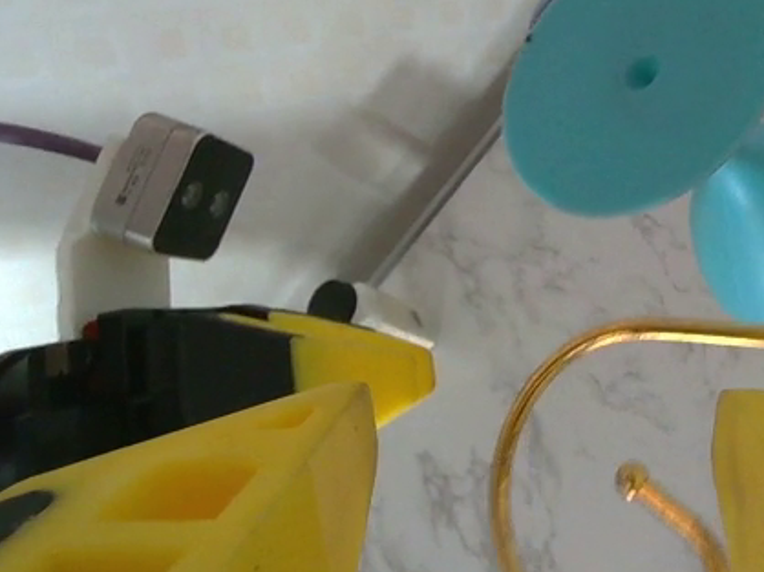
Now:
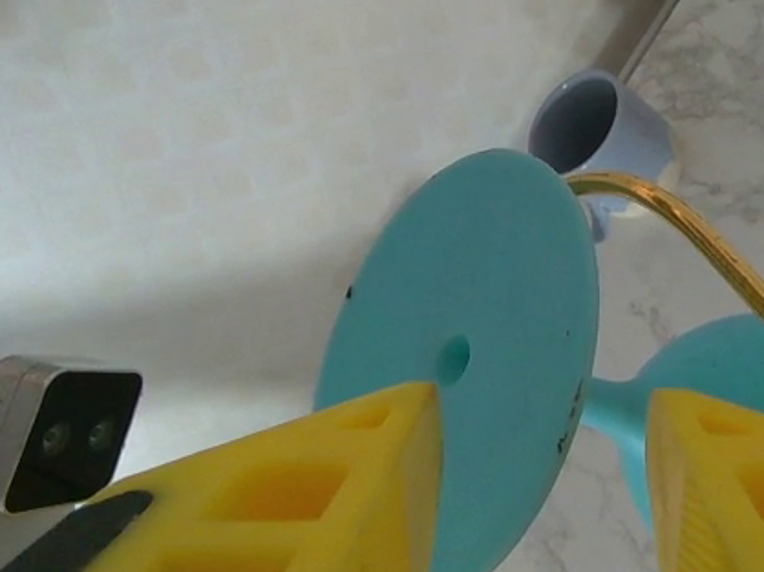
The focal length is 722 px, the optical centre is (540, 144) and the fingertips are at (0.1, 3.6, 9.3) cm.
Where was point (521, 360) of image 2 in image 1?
[719, 58]
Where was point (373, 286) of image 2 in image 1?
[551, 33]
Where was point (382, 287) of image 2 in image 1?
[560, 34]
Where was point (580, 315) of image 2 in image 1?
out of view
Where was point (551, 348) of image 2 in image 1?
[748, 45]
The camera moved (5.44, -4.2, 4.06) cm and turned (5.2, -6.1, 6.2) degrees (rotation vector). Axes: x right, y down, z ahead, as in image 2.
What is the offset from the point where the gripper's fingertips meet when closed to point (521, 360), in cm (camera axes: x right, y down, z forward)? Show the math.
Same point in image 1: (719, 58)
Lens distortion: small
Without the rotation = (719, 58) rotated by (-5.2, 6.1, -6.2) degrees = (794, 99)
Shift in x = 794 - 521 = 273 px
Pixels from centre = 794 - 540 = 254 px
Depth = (focal length * move right - pixels from centre * move ahead) / shift = (722 * 5.44 - 254 * 4.06) / 273 = (3927.68 - 1031.24) / 273 = 2896.44 / 273 = 10.6 cm
Right of the camera = (x - centre x) * depth / focal length = (521 - 540) * 10.6 / 722 = -0.3 cm
Down from the camera = (y - centre y) * depth / focal length = (360 - 144) * 10.6 / 722 = 3.2 cm
Offset = (right, down, depth) - fingertips = (-0.3, 3.2, 10.6) - (0.1, 3.6, 9.3) = (-0.4, -0.4, 1.3) cm
Between the fingers? maybe
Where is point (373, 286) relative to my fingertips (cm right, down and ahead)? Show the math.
Same point in image 1: (551, 33)
Lens distortion: small
Without the rotation = (551, 33) rotated by (-5.2, 6.1, -6.2) degrees = (619, 94)
Shift in x = 619 - 373 = 246 px
Pixels from centre = 619 - 540 = 79 px
Depth = (focal length * move right - pixels from centre * move ahead) / shift = (722 * 5.44 - 79 * 4.06) / 246 = (3927.68 - 320.74) / 246 = 3606.94 / 246 = 14.7 cm
Right of the camera = (x - centre x) * depth / focal length = (373 - 540) * 14.7 / 722 = -3.4 cm
Down from the camera = (y - centre y) * depth / focal length = (286 - 144) * 14.7 / 722 = 2.9 cm
Offset = (right, down, depth) - fingertips = (-3.4, 2.9, 14.7) - (0.1, 3.6, 9.3) = (-3.5, -0.7, 5.4) cm
Between the fingers? no
